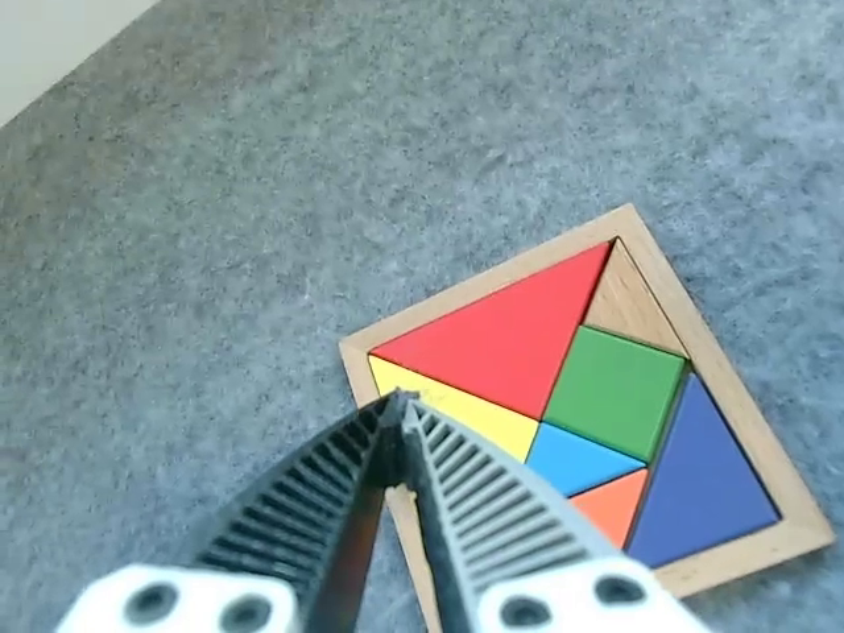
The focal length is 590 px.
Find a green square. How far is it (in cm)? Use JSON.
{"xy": [612, 391], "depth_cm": 19.7}
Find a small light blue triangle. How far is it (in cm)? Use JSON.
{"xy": [572, 460], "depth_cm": 19.3}
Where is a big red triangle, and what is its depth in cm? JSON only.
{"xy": [508, 336], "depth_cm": 21.3}
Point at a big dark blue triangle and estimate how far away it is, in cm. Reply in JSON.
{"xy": [699, 475], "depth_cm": 18.3}
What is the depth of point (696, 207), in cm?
22.0
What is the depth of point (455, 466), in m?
0.10
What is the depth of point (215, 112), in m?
0.31
